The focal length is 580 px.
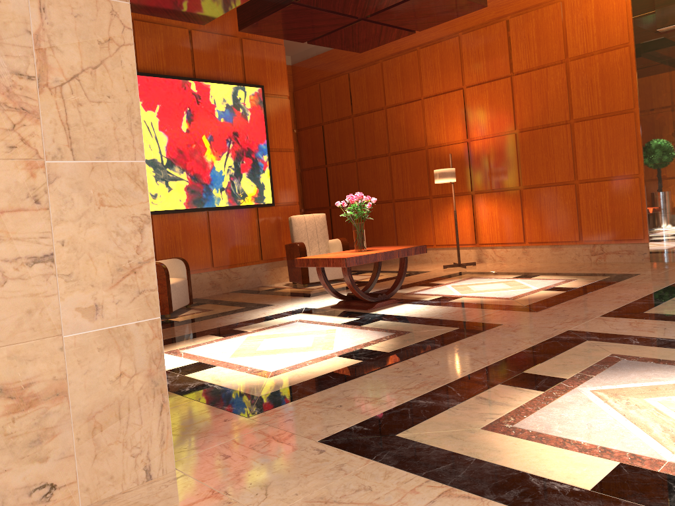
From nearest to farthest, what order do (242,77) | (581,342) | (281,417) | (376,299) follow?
(281,417) < (581,342) < (376,299) < (242,77)

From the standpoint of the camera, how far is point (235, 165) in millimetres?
8011

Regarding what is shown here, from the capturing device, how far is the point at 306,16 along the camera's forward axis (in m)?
6.87

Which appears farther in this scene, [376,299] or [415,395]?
[376,299]

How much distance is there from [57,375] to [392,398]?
1558mm

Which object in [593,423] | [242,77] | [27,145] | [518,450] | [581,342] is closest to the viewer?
[27,145]

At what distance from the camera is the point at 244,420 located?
2.75 meters

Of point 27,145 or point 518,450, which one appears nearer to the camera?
point 27,145

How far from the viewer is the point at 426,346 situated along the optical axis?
153 inches

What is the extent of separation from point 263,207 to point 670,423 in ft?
21.8

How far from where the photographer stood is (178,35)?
24.8ft

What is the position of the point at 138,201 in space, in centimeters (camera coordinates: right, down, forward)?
(-75, -11, 219)

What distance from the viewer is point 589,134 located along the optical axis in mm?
7520

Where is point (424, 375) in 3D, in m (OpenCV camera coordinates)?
(0.48, 0.80, 3.22)

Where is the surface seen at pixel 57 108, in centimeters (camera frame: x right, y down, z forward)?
(-96, -42, 201)

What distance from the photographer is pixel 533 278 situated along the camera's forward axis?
21.9 ft

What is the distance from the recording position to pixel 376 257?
5.47 meters

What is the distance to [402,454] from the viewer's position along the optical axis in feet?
7.26

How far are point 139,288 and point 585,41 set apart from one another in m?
7.08

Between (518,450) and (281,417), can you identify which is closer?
(518,450)

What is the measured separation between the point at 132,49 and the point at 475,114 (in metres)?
7.18

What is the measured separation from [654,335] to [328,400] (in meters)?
2.15

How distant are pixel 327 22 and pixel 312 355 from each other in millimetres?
4694
